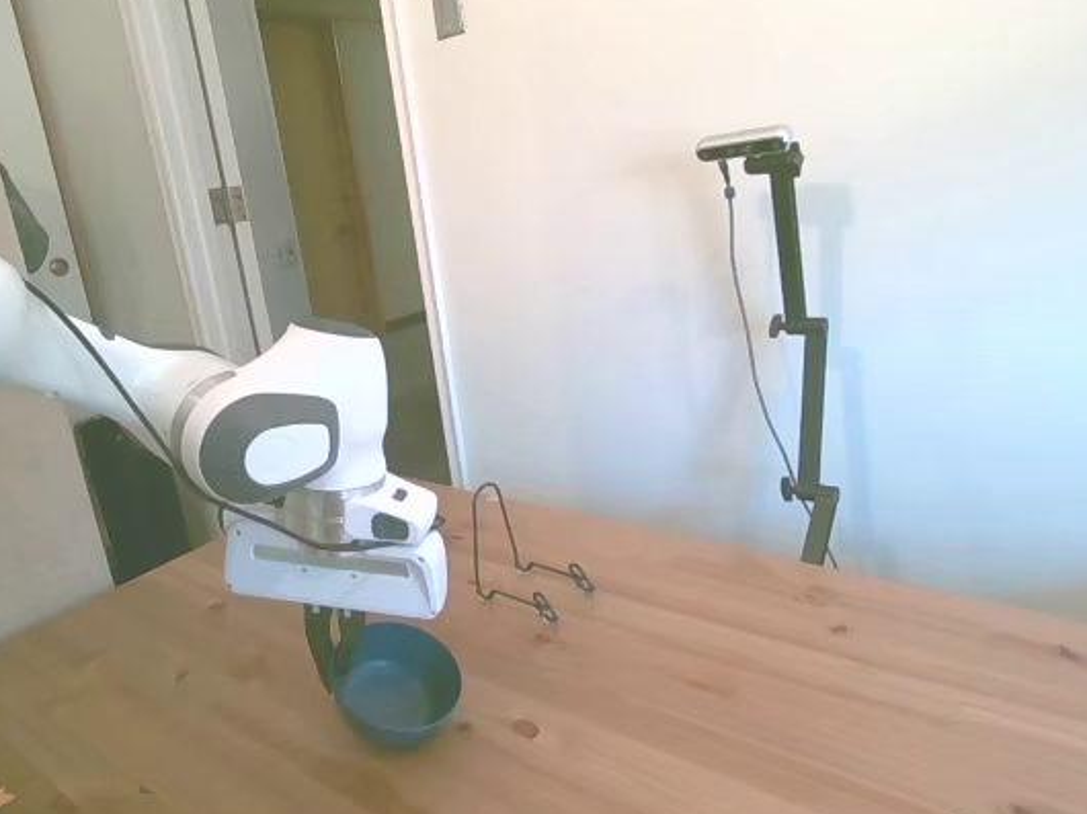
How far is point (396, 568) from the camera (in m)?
0.699
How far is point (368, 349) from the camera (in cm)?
65.1
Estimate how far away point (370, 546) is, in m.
0.682
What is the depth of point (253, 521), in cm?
70.8
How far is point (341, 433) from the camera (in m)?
0.644
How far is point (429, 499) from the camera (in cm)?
71.2
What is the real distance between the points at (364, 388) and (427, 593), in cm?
18.9
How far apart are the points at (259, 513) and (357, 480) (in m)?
0.115
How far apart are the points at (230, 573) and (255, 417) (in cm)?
21.7
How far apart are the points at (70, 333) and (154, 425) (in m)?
0.091
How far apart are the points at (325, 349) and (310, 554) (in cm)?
19.7
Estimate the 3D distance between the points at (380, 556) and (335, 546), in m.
0.040
